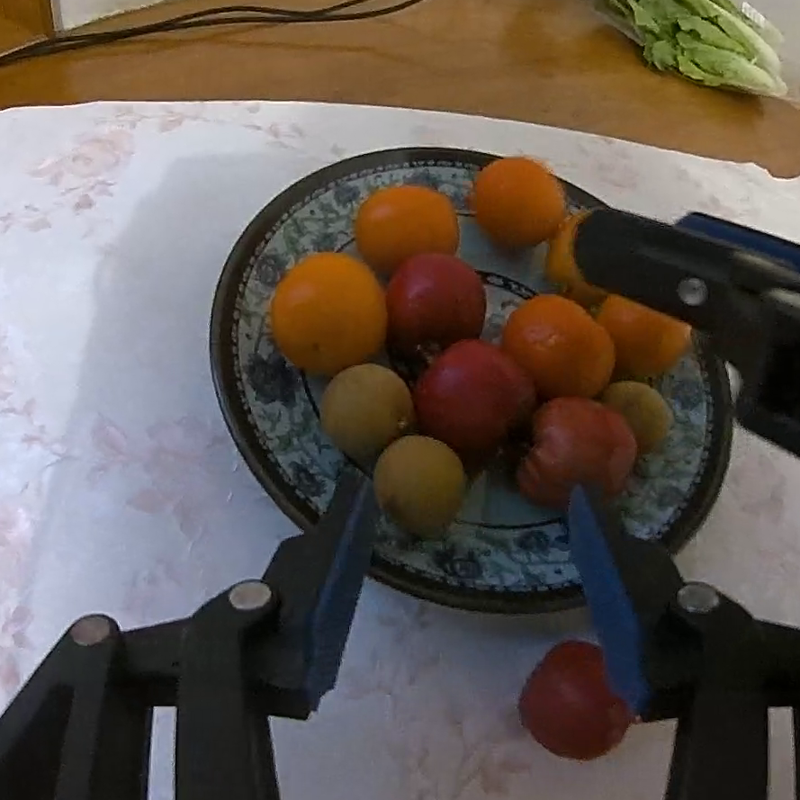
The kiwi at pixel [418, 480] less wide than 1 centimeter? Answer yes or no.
No
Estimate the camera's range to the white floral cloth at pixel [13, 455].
About 12.1 centimeters
